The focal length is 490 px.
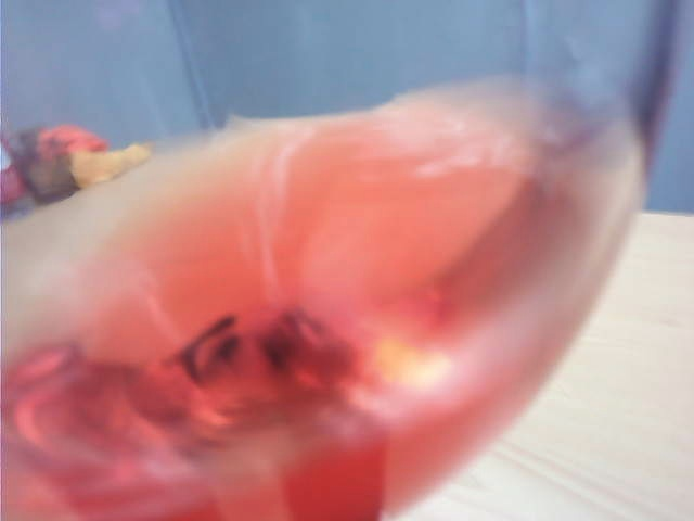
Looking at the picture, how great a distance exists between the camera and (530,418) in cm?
31.4

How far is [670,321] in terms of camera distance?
0.373 metres

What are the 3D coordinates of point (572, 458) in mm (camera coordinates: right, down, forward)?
(125, 114, 284)

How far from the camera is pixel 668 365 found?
334 millimetres

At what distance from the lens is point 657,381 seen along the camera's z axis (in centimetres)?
32.3

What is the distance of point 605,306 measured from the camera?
0.404 m

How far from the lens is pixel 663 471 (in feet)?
0.872

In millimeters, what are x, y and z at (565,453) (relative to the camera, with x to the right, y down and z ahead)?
(123, 113, 288)

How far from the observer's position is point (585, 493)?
0.865 feet

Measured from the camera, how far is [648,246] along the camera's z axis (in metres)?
0.474

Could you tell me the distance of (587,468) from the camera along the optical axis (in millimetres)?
276

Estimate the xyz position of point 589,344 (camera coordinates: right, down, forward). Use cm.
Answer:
(17.5, 6.3, 36.7)
